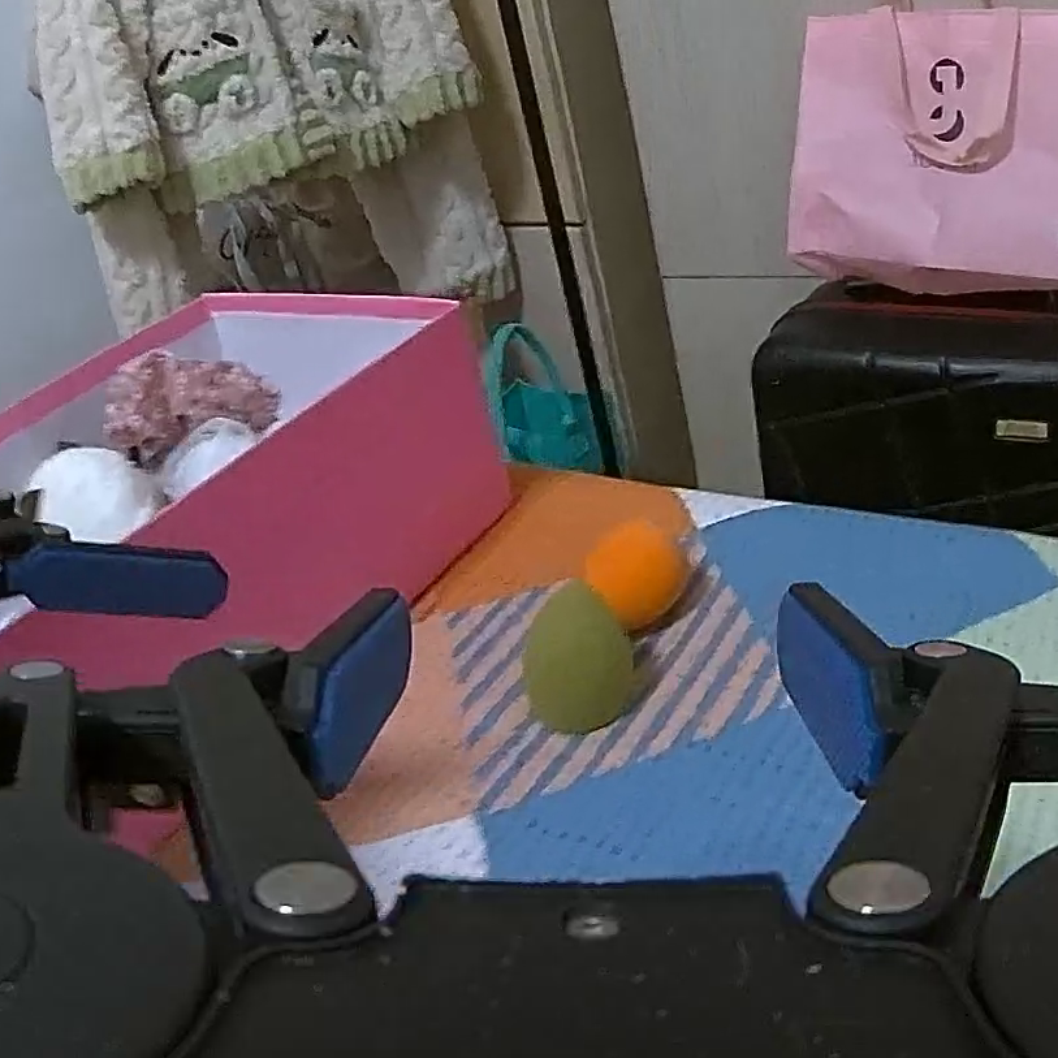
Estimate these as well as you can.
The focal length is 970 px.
What gripper opening do I need for the green sponge at 579,653?
(1) 8 cm (2) 4 cm
(2)
Is the green sponge at 579,653 farther from the camera than the pink tote bag at 955,135, or is it the other way around?
(1) the pink tote bag (2) the green sponge
(1)
I want the one farther from the camera, the black suitcase at 984,411 or the pink box at 378,476.
(1) the pink box (2) the black suitcase
(2)
